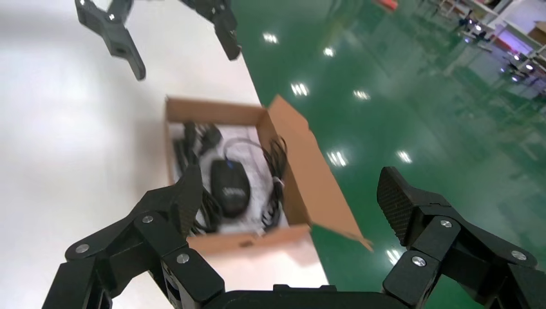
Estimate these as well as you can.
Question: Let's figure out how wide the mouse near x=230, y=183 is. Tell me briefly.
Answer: Side to side, the width of the mouse near x=230, y=183 is about 55 millimetres.

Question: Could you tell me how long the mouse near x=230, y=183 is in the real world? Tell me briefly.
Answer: The estimated length of the mouse near x=230, y=183 is 84 millimetres.

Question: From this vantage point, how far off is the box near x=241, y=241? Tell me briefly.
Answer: The box near x=241, y=241 is at a depth of 340 millimetres.

